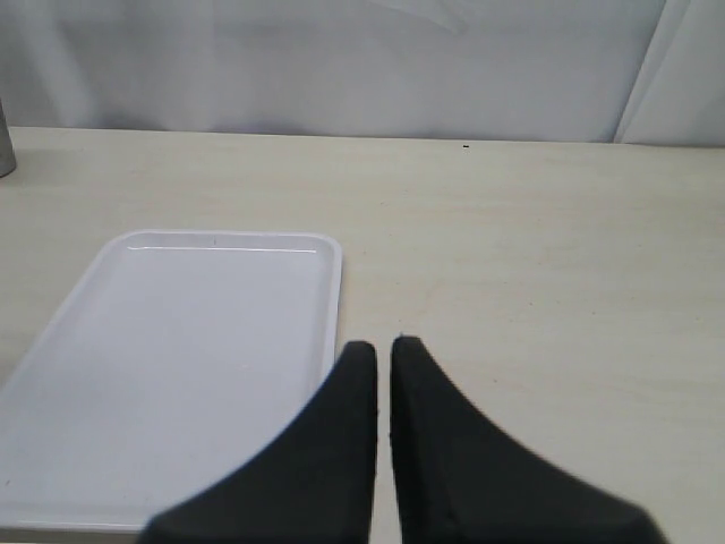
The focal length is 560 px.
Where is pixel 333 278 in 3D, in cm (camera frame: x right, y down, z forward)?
(-2.2, 2.2, 45.0)

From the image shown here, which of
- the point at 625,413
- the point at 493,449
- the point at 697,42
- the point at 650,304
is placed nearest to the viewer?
the point at 493,449

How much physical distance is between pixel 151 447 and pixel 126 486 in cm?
2.6

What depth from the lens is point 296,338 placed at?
407mm

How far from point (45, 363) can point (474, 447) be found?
15.16 inches

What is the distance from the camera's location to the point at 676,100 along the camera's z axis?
67.0 cm

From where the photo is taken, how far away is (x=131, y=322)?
41.9 centimetres

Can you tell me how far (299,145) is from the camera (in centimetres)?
70.1

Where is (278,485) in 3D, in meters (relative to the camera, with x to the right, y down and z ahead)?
(-0.009, 0.026, 0.063)

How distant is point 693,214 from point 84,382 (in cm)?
56.3

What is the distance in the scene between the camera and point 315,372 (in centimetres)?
37.7

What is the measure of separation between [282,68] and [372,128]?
0.13 m

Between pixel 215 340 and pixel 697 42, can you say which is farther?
pixel 697 42

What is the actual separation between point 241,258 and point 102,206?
0.18 metres

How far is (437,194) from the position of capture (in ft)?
1.95

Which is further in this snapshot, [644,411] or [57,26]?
[57,26]

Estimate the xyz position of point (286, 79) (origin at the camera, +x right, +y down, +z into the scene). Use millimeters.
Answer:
(-94, -214, 701)

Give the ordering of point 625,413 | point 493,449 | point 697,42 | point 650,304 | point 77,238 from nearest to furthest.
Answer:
point 493,449 → point 625,413 → point 650,304 → point 77,238 → point 697,42

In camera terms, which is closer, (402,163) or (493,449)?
(493,449)

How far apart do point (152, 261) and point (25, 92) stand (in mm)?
428

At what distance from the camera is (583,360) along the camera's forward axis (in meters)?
0.39

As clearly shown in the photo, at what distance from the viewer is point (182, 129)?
75.4 cm

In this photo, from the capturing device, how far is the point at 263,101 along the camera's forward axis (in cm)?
72.0
